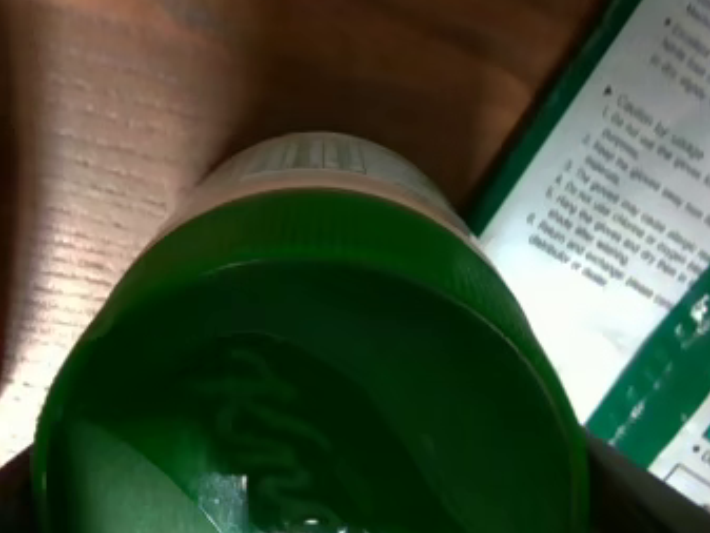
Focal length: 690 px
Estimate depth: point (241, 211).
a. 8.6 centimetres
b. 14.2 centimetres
a.
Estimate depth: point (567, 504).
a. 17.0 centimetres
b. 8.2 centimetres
b.
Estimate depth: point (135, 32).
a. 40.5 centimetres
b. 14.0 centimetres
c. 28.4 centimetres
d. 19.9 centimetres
b.
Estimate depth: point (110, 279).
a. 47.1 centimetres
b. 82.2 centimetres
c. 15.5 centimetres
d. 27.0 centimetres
c.
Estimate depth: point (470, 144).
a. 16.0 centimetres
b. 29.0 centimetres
a.
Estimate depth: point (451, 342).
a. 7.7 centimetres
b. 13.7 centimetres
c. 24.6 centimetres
a.
